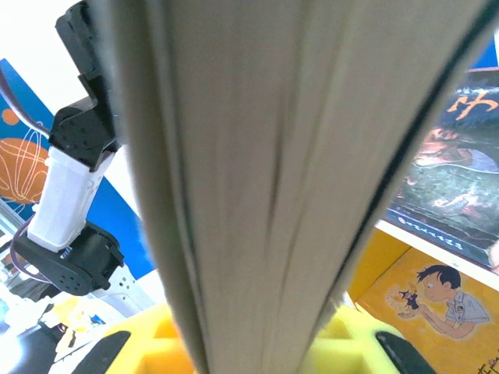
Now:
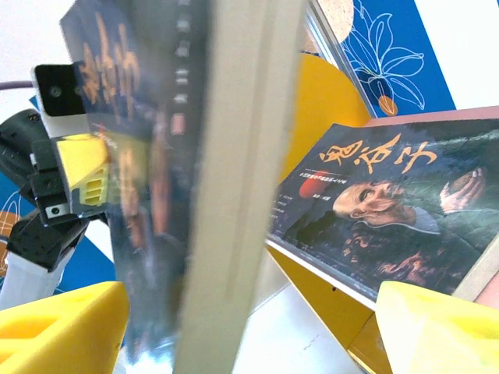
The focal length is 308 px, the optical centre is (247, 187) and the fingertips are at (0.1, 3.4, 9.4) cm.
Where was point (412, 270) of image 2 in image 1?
[466, 205]
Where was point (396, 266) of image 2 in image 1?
[448, 201]
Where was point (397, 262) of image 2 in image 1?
[449, 198]
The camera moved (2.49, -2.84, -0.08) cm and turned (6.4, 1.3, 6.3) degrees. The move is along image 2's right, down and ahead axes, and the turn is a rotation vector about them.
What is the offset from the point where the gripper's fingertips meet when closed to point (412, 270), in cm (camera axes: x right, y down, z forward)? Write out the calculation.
In image 1: (466, 205)
Lens distortion: small
Corrected for the turn = (466, 205) rotated by (-6.4, -1.3, -6.3) degrees = (460, 216)
Disparity in y = 216 - 270 = -54 px
Pixels from centre = 216 - 187 = 29 px
Depth = (focal length × move down - pixels from centre × move ahead) / disparity = (308 × (-2.84) - 29 × (-0.08)) / (-54) = (-874.72 - (-2.32)) / (-54) = -872.4 / (-54) = 16.2 cm
Right of the camera = (x - centre x) × depth / focal length = (412 - 247) × 16.2 / 308 = 8.7 cm
Down from the camera = (y - centre y) × depth / focal length = (270 - 187) × 16.2 / 308 = 4.4 cm
Offset = (right, down, depth) - fingertips = (8.7, 4.4, 16.2) - (0.1, 3.4, 9.4) = (8.6, 1.0, 6.8) cm
Is that point where the fingertips would close? no
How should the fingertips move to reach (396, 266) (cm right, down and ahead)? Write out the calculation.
In image 1: (448, 201)
Lens distortion: small
Corrected for the turn = (448, 201) rotated by (-6.4, -1.3, -6.3) degrees = (442, 214)
Disparity in y = 214 - 266 = -52 px
Pixels from centre = 214 - 187 = 27 px
Depth = (focal length × move down - pixels from centre × move ahead) / disparity = (308 × (-2.84) - 27 × (-0.08)) / (-52) = (-874.72 - (-2.16)) / (-52) = -872.56 / (-52) = 16.8 cm
Right of the camera = (x - centre x) × depth / focal length = (396 - 247) × 16.8 / 308 = 8.1 cm
Down from the camera = (y - centre y) × depth / focal length = (266 - 187) × 16.8 / 308 = 4.3 cm
Offset = (right, down, depth) - fingertips = (8.1, 4.3, 16.8) - (0.1, 3.4, 9.4) = (8.0, 0.9, 7.4) cm
Is that point where the fingertips would close? no
